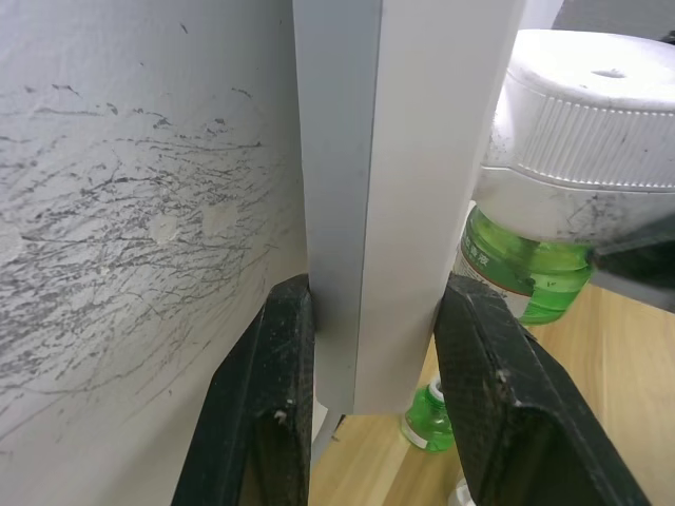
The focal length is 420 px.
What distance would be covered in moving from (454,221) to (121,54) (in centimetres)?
6.2

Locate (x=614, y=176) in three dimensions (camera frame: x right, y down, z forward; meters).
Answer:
(0.061, -0.016, 0.092)

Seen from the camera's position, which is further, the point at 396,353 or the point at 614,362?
the point at 614,362

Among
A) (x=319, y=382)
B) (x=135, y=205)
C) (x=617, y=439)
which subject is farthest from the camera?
(x=617, y=439)

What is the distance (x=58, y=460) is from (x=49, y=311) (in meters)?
0.040

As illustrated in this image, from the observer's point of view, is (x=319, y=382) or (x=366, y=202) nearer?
(x=366, y=202)

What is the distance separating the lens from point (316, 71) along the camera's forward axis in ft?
0.199

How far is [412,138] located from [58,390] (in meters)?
0.084

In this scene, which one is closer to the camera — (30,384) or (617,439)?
(30,384)

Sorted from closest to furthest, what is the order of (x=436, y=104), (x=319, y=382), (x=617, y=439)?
1. (x=436, y=104)
2. (x=319, y=382)
3. (x=617, y=439)

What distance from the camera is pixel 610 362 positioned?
43.0cm

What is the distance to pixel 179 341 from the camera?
0.359ft

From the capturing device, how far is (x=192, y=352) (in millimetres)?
116

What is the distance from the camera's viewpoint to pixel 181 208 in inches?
3.59

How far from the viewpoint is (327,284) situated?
0.271 ft

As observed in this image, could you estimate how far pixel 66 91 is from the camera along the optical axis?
63 mm

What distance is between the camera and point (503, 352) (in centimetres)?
6.4

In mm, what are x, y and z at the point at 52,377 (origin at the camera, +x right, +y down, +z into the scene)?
(-56, 25, 81)

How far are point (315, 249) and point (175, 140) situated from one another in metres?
0.035

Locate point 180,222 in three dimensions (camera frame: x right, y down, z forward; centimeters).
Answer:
(-3.5, -0.6, 9.3)

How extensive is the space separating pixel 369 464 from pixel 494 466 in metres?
0.262

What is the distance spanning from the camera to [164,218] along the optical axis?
0.088 metres

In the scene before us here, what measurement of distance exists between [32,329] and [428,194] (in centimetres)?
7.3
